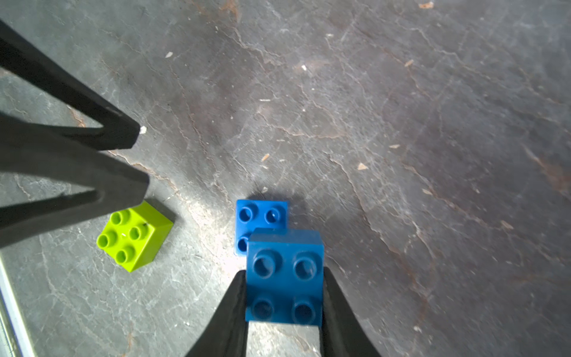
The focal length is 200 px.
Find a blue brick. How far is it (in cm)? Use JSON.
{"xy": [284, 261], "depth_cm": 8.2}
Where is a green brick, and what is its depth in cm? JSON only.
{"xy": [131, 237], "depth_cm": 12.7}
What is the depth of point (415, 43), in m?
0.136
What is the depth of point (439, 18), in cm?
13.5
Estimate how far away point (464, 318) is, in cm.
12.0
